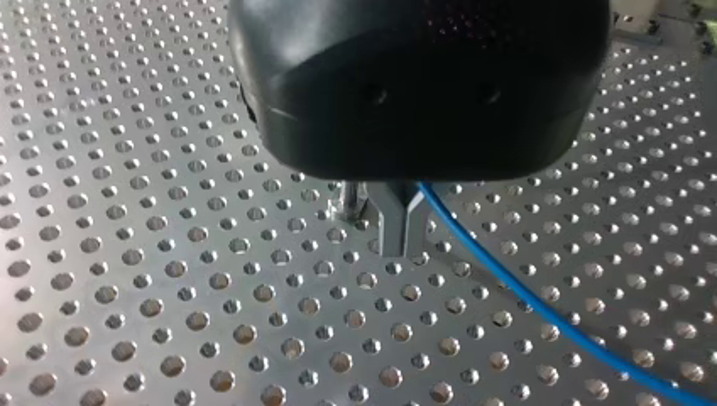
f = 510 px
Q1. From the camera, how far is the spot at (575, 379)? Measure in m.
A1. Maybe 0.207 metres.

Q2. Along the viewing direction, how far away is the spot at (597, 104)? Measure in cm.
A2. Maybe 32.8 centimetres.

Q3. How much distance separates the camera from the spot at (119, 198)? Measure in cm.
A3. The depth is 24.4 centimetres.

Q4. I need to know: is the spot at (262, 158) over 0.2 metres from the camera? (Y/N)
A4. Y

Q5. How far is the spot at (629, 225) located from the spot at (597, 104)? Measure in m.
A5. They're about 0.101 metres apart.

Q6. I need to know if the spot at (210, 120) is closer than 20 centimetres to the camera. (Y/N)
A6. N

